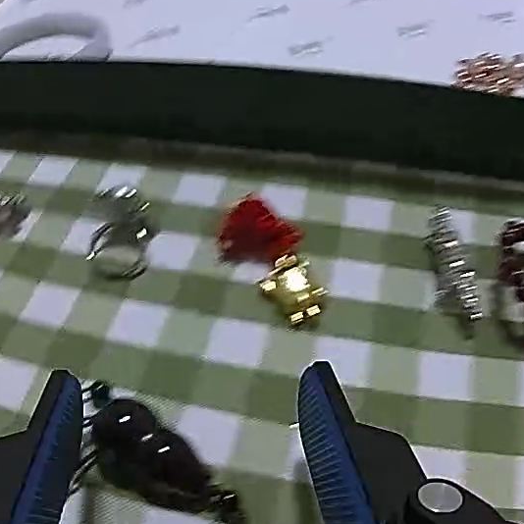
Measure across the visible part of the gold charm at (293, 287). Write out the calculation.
Actual size ≈ 2.0 cm
Edge pixels: (273, 264), (317, 315)
Size in pixels = √((317 - 273)² + (315 - 264)²) = 67 px
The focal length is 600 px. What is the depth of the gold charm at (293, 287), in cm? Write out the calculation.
Distance from the camera = focal length × actual size / size in pixels = 600 × 2.0 / 67 = 17.9 cm
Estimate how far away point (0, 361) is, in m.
0.165
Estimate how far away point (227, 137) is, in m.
0.219
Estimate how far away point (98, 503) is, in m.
0.134
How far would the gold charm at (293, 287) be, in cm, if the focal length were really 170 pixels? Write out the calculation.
Distance from the camera = focal length × actual size / size in pixels = 170 × 2.0 / 67 = 5.1 cm
